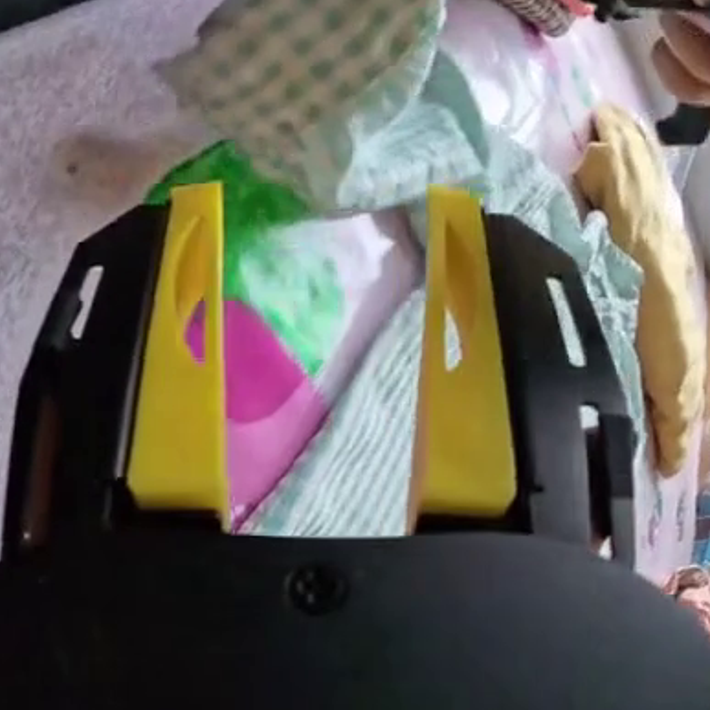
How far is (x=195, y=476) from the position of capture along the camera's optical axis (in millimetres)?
70

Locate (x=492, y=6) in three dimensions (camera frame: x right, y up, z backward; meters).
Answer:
(0.237, 0.537, -0.681)

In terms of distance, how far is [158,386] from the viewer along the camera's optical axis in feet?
0.26

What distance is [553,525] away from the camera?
6.9 centimetres

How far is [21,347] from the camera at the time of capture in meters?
0.21

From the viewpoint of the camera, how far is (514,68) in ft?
2.29

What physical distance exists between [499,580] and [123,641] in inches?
1.63

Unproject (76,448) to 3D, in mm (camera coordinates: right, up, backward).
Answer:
(-39, -16, -69)

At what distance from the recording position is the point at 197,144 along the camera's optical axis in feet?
0.92

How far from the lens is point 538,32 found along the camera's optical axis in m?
0.80

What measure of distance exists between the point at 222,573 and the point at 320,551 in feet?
0.04

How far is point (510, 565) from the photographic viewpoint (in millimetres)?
60

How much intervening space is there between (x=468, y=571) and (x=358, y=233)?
343 millimetres

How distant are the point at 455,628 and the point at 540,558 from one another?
0.043 feet

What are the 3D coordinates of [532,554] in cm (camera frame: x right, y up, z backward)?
(2.1, -2.5, -6.1)

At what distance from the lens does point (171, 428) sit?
74 millimetres
